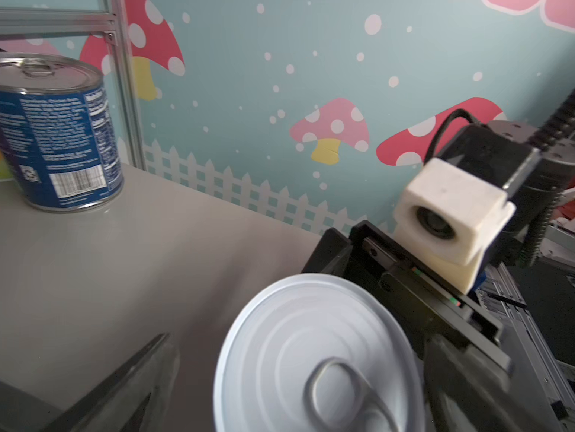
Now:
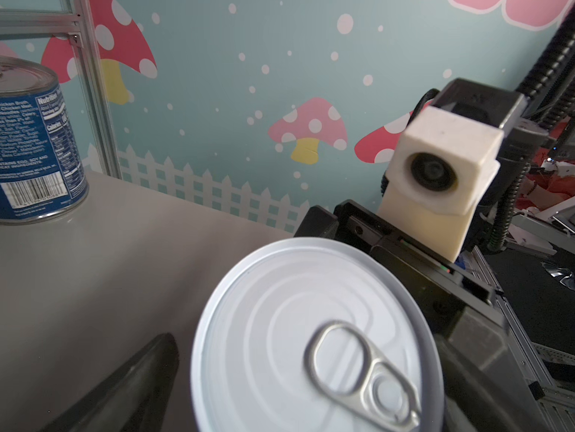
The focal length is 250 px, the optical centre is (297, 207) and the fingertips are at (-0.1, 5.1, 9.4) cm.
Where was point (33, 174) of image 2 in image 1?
[78, 166]
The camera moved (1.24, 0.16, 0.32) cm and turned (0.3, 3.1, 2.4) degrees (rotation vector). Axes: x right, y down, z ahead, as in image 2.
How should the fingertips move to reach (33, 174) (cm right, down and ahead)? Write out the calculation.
In image 1: (78, 166)
Lens distortion: small
Without the rotation = (78, 166) rotated by (-0.3, -3.1, -2.4) degrees = (51, 175)
Disparity in x = 51 - 33 = 18 px
Pixels from centre = 51 - 297 = -246 px
Depth = (focal length * move right - pixels from centre * move ahead) / disparity = (250 * 1.24 - (-246) * 0.32) / 18 = (310 - (-78.72)) / 18 = 388.72 / 18 = 21.6 cm
Right of the camera ≈ -22.9 cm
Down from the camera ≈ -2.6 cm
From the fingertips = (right, down, depth) - fingertips = (-22.9, -2.6, 21.6) - (-0.1, 5.1, 9.4) = (-22.8, -7.7, 12.2) cm
Is that point where the fingertips would close? no
